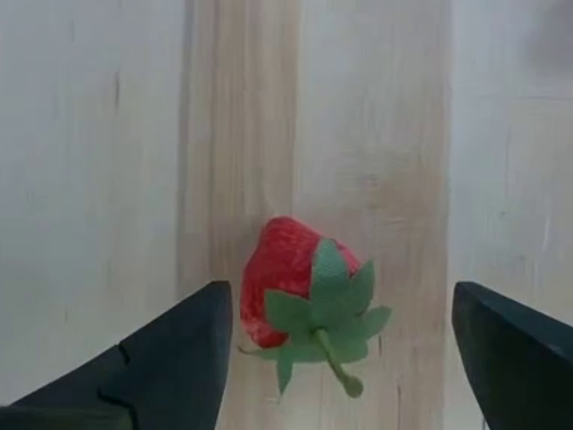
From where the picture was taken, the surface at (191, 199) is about 137 mm away.
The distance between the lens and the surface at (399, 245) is 132 mm.
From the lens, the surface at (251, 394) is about 132 mm away.
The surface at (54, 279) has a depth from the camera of 138 mm.
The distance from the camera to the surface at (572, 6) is 133 mm.
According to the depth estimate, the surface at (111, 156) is 140 mm from the camera.
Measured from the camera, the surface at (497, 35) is 134 mm away.
